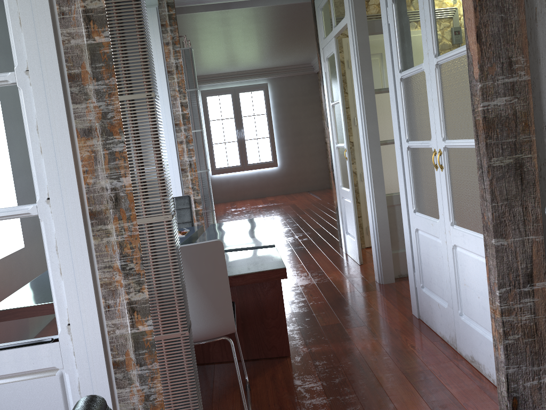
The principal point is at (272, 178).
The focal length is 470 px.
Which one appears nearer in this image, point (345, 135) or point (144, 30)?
point (144, 30)

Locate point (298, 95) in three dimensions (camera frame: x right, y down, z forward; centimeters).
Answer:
(62, -199, 1128)

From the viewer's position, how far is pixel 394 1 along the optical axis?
9.52ft

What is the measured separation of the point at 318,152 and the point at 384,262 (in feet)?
25.0

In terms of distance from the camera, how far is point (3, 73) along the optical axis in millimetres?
1524

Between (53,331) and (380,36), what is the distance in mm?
3302

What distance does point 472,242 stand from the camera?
2.30 m

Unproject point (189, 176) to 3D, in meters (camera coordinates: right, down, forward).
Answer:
(-0.83, -0.02, 4.66)

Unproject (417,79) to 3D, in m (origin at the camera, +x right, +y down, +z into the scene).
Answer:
(0.83, -0.57, 2.72)

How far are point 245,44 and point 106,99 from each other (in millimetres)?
6868

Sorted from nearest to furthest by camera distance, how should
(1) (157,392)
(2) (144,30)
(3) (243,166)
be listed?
(2) (144,30) → (1) (157,392) → (3) (243,166)

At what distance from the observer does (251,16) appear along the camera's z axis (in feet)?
20.9

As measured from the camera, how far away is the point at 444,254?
2632 millimetres

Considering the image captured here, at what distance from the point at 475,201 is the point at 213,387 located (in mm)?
1687

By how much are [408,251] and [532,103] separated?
5.62ft

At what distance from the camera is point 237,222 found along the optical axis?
12.9 ft

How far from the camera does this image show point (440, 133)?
2490 millimetres

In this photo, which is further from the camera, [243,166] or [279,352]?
[243,166]

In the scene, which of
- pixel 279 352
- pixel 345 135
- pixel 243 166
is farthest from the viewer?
pixel 243 166

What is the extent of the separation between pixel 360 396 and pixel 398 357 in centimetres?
45

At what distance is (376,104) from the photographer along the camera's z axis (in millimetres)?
3942

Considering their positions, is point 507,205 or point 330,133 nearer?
point 507,205

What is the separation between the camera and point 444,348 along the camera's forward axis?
8.86ft
